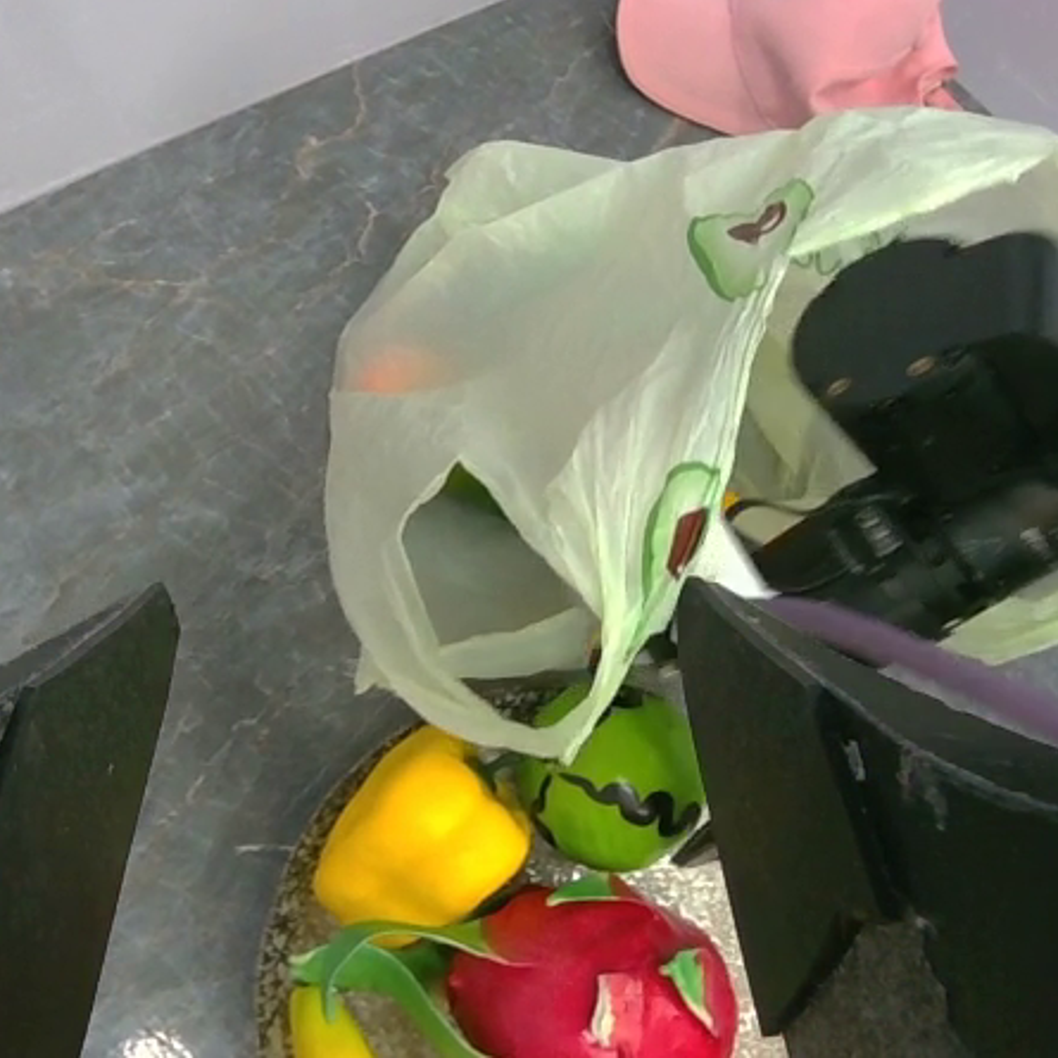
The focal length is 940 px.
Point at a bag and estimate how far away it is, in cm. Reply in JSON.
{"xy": [571, 345], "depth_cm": 35.2}
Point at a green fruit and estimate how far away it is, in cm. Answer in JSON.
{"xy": [624, 802], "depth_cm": 37.9}
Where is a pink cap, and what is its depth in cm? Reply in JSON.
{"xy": [835, 29], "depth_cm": 59.4}
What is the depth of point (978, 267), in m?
0.243
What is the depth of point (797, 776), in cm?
10.0
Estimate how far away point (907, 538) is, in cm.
28.6
